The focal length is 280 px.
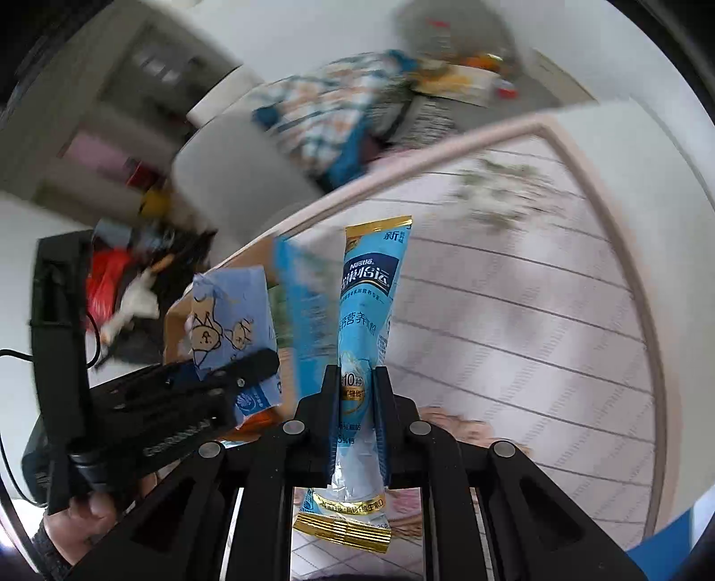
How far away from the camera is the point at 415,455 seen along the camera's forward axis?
0.07 meters

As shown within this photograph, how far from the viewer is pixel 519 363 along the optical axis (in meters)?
0.25

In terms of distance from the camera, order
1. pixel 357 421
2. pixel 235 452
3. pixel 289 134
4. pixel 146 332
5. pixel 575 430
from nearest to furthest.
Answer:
pixel 235 452, pixel 357 421, pixel 575 430, pixel 289 134, pixel 146 332

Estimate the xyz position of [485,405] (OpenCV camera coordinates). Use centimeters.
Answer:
(13.9, 10.8, 25.4)

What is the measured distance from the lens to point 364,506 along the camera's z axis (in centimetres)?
9.8

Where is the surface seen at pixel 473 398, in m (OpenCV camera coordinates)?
(0.126, 0.101, 0.262)

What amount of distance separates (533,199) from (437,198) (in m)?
0.13

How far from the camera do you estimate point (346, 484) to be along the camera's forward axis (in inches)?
3.99

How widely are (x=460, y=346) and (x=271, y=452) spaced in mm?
258

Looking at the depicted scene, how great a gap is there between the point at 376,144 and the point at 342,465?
93.9 centimetres

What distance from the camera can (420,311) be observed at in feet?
1.03

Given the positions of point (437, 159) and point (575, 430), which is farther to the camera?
point (437, 159)

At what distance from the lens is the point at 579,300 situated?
0.738 ft

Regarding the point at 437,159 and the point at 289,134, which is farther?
the point at 289,134

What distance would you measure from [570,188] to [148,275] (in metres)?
1.94

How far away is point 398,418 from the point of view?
0.277ft

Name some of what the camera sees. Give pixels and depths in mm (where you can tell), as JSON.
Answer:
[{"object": "tissue pack", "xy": [232, 317], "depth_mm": 180}, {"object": "long light-blue Nestle sachet", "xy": [364, 313]}]

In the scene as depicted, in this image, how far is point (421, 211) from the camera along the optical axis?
33.9cm
